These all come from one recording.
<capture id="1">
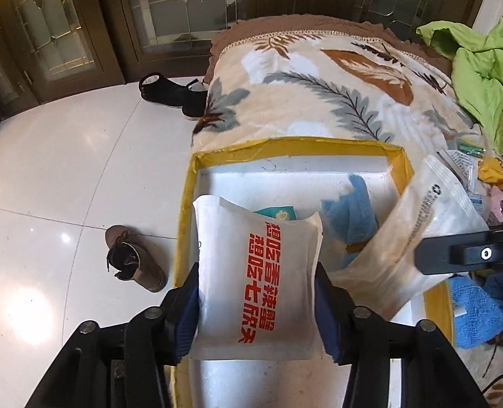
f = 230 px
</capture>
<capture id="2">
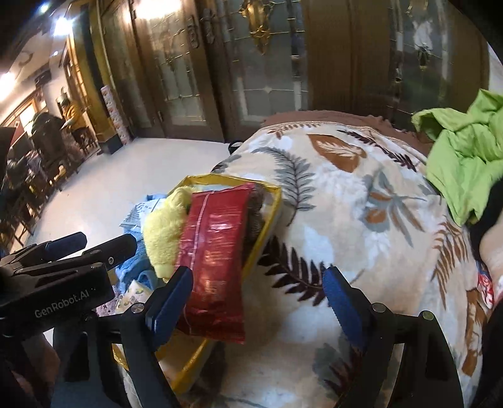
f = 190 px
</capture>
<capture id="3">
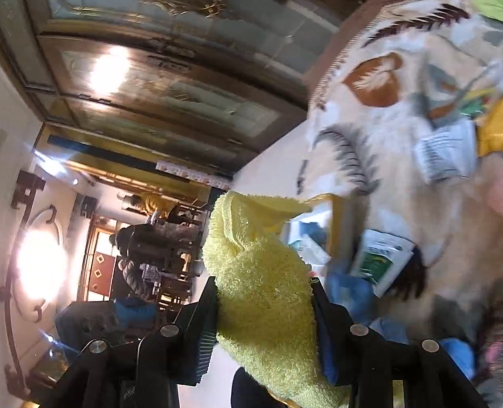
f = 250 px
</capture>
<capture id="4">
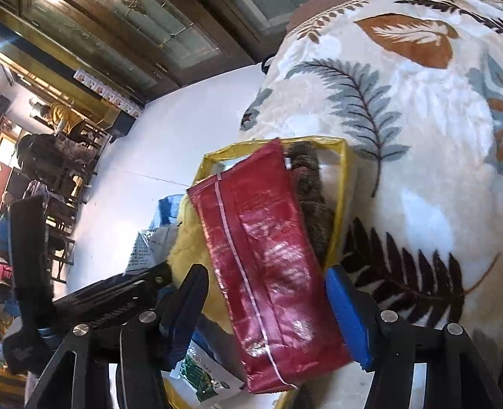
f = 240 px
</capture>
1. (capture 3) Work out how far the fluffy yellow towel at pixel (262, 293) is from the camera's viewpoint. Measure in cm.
9.6
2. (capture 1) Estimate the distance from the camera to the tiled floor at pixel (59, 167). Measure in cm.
75.7
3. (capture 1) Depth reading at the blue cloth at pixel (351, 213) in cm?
18.6
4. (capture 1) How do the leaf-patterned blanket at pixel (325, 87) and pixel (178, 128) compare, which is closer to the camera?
leaf-patterned blanket at pixel (325, 87)
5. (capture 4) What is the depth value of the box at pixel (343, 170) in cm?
17.0
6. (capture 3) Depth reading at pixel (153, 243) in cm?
313.0
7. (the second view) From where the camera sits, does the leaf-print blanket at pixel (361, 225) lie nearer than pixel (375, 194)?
Yes.
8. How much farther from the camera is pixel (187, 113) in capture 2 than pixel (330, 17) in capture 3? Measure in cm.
61.9
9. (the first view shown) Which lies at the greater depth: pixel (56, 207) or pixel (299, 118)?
pixel (56, 207)
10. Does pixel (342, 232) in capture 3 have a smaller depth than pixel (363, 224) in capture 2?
No.
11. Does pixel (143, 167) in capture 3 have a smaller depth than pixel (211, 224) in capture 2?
No.
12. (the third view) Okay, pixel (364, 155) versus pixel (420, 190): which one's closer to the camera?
pixel (420, 190)
